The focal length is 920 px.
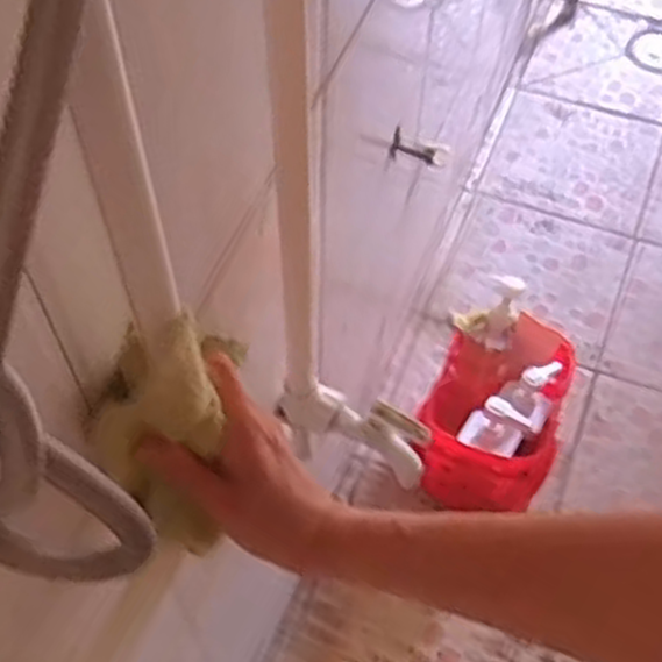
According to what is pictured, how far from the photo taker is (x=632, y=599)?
378 millimetres

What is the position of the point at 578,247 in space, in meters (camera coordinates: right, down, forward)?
(0.430, -0.144, 1.634)

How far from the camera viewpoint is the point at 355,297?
4.772 ft

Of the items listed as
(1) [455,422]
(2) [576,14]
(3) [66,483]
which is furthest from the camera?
(2) [576,14]

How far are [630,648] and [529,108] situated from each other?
5.007 ft

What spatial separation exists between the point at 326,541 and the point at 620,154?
1.444 m

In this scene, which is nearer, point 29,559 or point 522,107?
point 29,559

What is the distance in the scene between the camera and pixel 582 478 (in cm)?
137.9

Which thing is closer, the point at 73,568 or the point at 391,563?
the point at 73,568

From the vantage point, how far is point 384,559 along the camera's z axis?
1.454 ft

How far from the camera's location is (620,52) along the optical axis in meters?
1.886

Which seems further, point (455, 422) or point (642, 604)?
point (455, 422)

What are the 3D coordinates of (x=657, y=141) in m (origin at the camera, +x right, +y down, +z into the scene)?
(0.599, -0.347, 1.739)

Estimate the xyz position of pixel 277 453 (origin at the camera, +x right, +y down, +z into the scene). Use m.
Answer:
(-0.027, 0.062, 0.459)

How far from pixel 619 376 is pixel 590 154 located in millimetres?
461

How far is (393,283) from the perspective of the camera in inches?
59.57

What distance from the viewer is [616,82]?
1844 mm

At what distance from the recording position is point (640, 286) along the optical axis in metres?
1.595

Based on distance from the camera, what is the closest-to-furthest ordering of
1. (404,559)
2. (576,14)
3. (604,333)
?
(404,559)
(604,333)
(576,14)

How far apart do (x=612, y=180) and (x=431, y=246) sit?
0.377 metres

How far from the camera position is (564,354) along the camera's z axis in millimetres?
1313

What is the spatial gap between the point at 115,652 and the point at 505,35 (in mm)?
1427

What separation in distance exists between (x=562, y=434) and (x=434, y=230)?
0.410 meters
